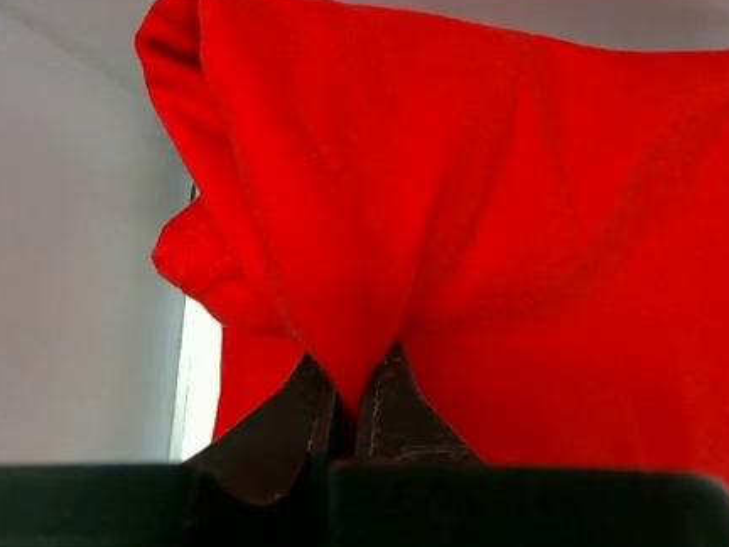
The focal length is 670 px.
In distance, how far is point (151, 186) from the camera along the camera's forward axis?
0.417 m

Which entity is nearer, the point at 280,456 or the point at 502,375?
the point at 280,456

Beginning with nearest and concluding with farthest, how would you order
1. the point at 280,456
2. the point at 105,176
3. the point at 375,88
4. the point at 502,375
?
1. the point at 280,456
2. the point at 375,88
3. the point at 502,375
4. the point at 105,176

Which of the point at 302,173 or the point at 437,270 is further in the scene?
the point at 437,270

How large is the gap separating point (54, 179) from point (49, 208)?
0.015m

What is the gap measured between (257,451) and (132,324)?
34.0 cm

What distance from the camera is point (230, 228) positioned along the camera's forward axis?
0.138 metres

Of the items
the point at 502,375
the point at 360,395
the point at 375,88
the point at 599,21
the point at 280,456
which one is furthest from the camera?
the point at 599,21

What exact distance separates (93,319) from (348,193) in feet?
0.938

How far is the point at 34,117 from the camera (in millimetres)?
329

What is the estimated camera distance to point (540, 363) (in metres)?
0.183

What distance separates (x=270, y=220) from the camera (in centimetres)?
12.4

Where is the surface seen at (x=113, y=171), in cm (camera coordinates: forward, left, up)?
(38.5, 14.4, 5.9)

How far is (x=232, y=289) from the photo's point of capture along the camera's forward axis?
0.147 metres

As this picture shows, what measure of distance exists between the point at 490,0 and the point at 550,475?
0.870ft

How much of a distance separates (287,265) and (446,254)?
4.6cm

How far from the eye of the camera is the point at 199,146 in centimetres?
14.1

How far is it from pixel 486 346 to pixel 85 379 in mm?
271

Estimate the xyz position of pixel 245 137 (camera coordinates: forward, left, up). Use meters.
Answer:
(0.127, 0.022, 0.026)

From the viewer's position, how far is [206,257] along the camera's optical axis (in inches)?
5.84

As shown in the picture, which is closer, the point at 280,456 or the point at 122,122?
the point at 280,456

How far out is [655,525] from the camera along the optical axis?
0.032 meters

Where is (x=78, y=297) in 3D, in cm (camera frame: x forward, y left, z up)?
(36.1, 15.4, -1.3)
